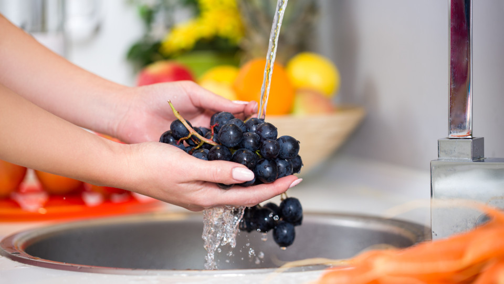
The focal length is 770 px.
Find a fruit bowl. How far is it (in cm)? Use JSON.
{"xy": [318, 131], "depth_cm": 94.6}
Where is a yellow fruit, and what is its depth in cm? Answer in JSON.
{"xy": [314, 73], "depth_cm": 101.9}
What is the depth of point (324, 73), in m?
1.025
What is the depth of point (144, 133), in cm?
75.8
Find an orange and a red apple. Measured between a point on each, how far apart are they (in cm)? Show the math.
Orange: at (255, 82), depth ≈ 96.4 cm
Red apple: at (164, 73), depth ≈ 112.5 cm
Gap across the image ≈ 13.5 cm
Depth gap = 112.5 - 96.4 = 16.1 cm
Total distance = √(gap across the image² + depth gap²) = √(13.5² + 16.1²) = 21.0 cm
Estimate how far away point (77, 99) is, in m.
0.758
